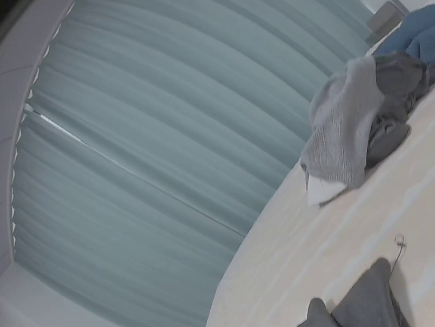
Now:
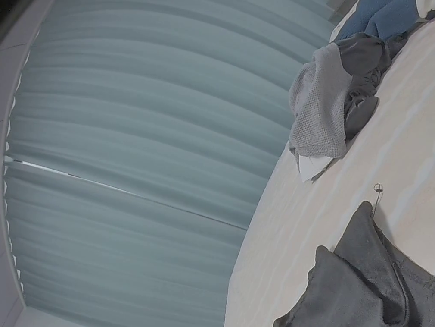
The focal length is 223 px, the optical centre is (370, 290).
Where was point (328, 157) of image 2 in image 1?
[342, 184]
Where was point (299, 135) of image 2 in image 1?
[314, 152]
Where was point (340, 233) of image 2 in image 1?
[343, 288]
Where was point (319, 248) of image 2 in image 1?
[315, 301]
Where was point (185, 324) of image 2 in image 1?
[166, 319]
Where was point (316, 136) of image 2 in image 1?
[332, 156]
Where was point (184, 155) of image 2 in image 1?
[196, 147]
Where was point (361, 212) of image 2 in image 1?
[375, 273]
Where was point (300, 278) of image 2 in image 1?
[287, 323]
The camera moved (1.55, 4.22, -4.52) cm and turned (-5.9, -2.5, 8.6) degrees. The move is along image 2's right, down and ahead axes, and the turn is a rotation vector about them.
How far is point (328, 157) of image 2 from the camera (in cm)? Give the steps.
Same point in image 1: (342, 184)
Lens distortion: too large to triangulate
Depth by eye: about 30.8 cm
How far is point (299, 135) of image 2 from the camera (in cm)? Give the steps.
Same point in image 1: (314, 152)
Lens distortion: too large to triangulate
Depth by eye: about 28.0 cm
